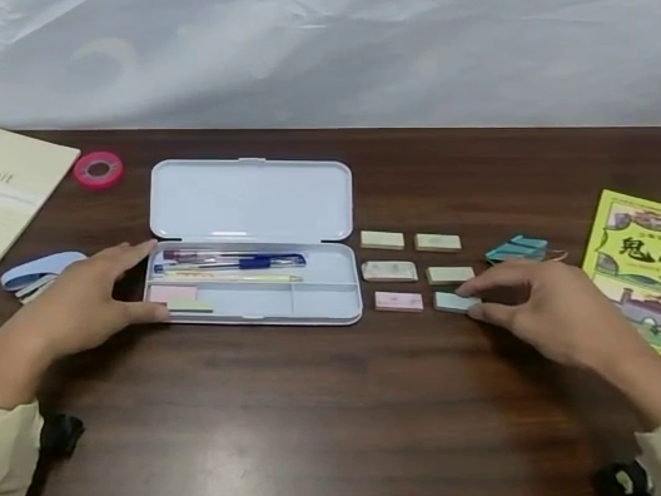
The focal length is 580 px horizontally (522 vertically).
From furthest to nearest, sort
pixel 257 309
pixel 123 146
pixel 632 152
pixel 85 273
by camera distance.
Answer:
pixel 632 152 > pixel 123 146 > pixel 257 309 > pixel 85 273

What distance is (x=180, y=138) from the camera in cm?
68.4

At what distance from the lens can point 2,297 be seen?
52.0cm

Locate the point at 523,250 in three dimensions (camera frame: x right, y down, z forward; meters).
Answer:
(0.184, 0.001, 0.614)

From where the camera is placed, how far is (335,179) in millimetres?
591

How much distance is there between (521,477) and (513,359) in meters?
0.103

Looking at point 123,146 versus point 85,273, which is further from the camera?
point 123,146

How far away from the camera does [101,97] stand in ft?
2.056

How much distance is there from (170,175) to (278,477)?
311 mm

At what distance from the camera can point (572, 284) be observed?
49.4cm

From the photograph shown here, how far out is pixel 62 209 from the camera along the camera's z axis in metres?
0.581

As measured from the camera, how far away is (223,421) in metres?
0.485

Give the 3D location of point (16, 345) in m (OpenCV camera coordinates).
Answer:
(-0.220, 0.078, 0.387)

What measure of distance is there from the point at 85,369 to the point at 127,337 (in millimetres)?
47

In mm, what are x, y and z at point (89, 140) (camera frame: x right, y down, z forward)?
(-290, -144, 658)

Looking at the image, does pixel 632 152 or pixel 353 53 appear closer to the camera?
pixel 353 53

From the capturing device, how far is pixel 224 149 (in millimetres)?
672

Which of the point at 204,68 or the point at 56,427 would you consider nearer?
the point at 56,427

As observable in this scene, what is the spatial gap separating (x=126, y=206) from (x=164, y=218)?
6.0 cm

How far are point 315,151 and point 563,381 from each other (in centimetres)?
34.9

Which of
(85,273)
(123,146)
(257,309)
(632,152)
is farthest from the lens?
(632,152)

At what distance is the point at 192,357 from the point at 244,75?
0.324 m

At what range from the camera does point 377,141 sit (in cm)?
71.4
